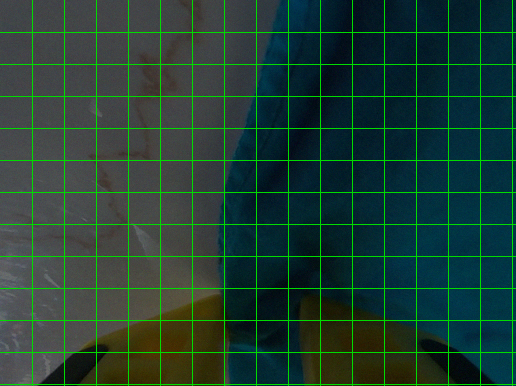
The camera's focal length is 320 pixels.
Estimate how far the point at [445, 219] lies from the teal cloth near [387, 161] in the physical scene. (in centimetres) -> I'd say 2.9 cm.
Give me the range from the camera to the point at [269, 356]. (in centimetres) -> Around 9.2 cm.
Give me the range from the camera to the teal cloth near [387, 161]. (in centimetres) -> That's 6.3 cm.
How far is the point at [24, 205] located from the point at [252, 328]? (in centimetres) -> Somewhere around 6.1 cm.
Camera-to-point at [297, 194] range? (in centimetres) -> I'd estimate 6.3 cm.
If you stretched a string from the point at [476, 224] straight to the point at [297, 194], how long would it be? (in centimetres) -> Around 5.3 cm.
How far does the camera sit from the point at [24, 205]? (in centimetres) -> The camera is 6.4 cm from the point at [24, 205].
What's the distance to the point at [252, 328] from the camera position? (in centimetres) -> Around 8.4 cm.
